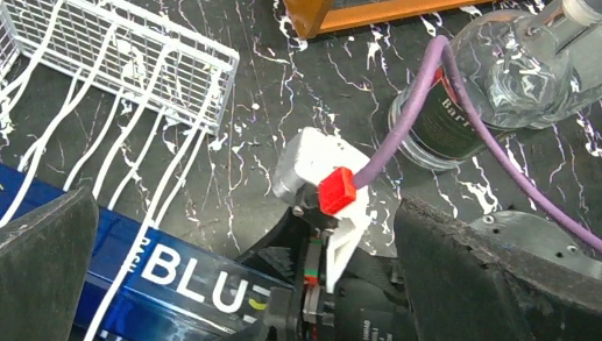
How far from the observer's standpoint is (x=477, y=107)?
0.400 metres

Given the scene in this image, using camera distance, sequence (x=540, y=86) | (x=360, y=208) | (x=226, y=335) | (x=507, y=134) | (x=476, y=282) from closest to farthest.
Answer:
(x=476, y=282), (x=360, y=208), (x=226, y=335), (x=540, y=86), (x=507, y=134)

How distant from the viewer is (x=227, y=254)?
432 mm

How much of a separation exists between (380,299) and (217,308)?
0.356ft

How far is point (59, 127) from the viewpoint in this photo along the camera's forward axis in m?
0.424

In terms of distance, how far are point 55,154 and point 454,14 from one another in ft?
1.490

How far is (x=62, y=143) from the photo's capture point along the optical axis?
0.420m

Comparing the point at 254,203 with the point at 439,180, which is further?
the point at 439,180

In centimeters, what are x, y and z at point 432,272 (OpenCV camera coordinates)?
(3.0, 2.3, 12.1)

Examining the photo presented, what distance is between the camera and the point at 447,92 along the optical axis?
16.14 inches

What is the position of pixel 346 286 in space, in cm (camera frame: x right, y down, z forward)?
(2.5, 6.6, 29.5)

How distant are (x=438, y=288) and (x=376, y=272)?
0.188m

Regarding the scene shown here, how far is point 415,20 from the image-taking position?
22.40 inches

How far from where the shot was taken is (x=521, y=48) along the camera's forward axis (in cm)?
37.4

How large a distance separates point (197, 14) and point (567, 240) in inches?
15.36

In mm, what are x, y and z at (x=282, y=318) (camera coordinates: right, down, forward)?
(-10, 75, 263)

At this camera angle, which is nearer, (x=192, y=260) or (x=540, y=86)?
(x=192, y=260)

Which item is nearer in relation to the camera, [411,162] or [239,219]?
[239,219]

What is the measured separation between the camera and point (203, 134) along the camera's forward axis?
1.434 ft

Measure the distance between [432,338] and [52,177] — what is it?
376mm

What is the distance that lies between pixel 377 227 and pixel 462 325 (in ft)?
1.224

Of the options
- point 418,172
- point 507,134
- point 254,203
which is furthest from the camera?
point 418,172

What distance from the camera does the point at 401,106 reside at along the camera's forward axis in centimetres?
48.7
